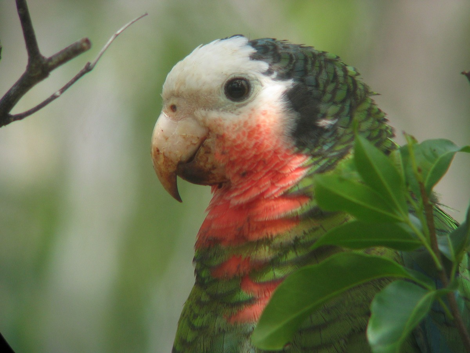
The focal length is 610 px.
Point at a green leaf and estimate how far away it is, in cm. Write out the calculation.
Position in the image: (370, 236)
Opposite edges: (319, 238), (420, 242)
Size in pixels = √((420 − 319)² + (242 − 238)²) = 101 px
True size ≈ 3.4 cm
Depth = focal length × true size / size in pixels = 610 × 3.4 / 101 = 20.5 cm
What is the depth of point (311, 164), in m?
0.30
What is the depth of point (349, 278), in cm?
20.6
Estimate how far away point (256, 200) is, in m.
0.30
